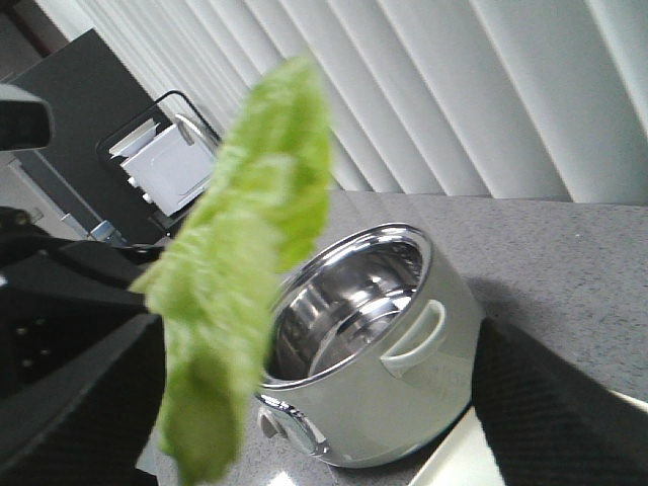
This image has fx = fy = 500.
closer to viewer the spot at <604, 93> vs the spot at <245, 268> = the spot at <245, 268>
Euclidean distance the spot at <288, 160> to the spot at <245, 268> = 2.7 cm
the spot at <335, 288> vs the spot at <412, 72> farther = the spot at <412, 72>
line length the spot at <316, 197> to the spot at <335, 288> = 49.3 cm
